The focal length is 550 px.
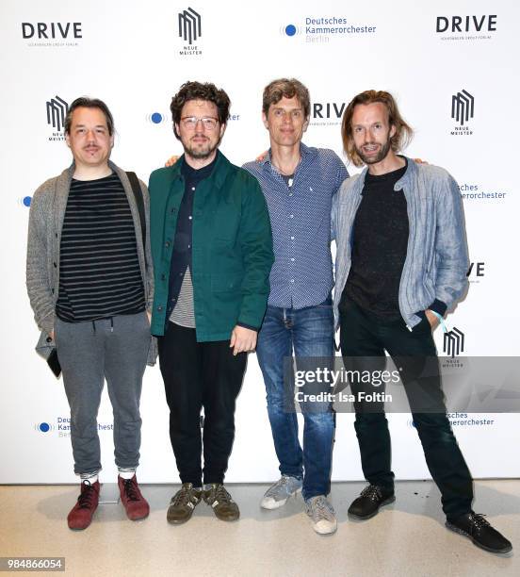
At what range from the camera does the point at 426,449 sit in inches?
94.6

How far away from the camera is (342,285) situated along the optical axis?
97.0 inches

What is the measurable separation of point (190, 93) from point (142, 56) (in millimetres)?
664

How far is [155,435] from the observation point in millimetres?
3010

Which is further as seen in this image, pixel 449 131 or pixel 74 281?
pixel 449 131

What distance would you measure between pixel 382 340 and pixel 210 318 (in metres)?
0.77

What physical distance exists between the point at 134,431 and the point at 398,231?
1.51 metres

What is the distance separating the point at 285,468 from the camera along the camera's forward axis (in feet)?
8.96

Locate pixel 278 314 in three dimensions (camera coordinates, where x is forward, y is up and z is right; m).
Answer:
(2.45, -0.12, 0.08)

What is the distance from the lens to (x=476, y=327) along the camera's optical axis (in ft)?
9.66

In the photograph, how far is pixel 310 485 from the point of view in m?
2.54

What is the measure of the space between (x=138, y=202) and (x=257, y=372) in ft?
3.71

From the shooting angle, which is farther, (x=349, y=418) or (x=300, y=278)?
(x=349, y=418)

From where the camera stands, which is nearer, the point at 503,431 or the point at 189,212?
the point at 189,212

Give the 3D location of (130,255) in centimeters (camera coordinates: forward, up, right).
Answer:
(238, 14, -56)

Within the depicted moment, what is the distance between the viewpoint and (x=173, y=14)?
2744 mm

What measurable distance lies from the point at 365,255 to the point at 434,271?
0.31 m

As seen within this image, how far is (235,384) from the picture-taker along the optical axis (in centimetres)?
245

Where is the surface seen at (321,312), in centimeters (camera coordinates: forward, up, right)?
(244, -11, 27)

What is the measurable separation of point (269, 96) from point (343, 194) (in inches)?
21.4

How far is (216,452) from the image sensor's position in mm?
2523
